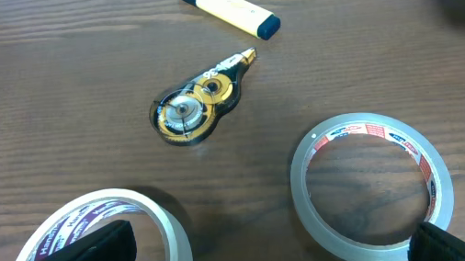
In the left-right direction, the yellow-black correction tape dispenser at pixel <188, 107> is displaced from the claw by 6 cm to the left.
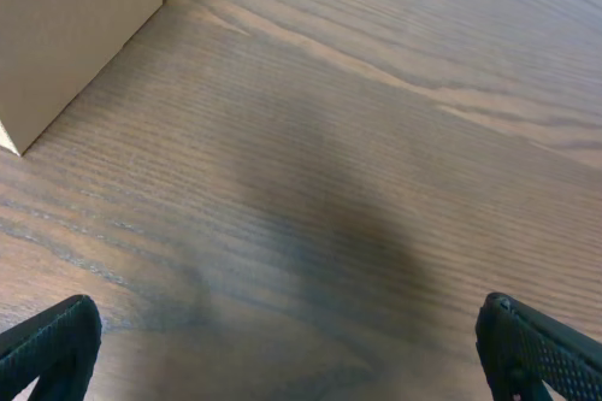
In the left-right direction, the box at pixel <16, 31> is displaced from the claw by 11 cm to the left.
